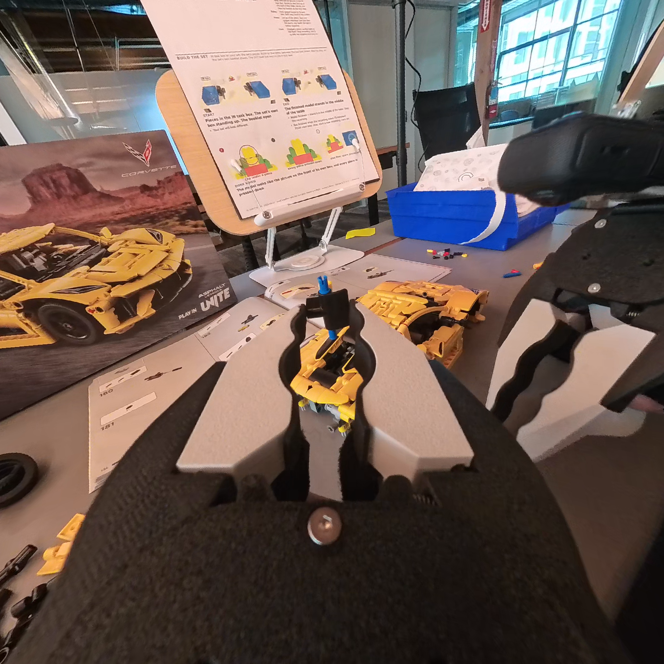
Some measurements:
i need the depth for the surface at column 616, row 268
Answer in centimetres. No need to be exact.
It's about 15 centimetres away.
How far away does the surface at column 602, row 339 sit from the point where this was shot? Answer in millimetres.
About 145 millimetres.
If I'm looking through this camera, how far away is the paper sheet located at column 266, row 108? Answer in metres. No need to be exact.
Roughly 0.44 metres from the viewpoint.
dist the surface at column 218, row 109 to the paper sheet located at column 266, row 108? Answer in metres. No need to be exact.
Best guess: 0.07 metres.
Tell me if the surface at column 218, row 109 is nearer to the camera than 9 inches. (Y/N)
N.
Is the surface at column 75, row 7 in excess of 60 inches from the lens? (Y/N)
Y.
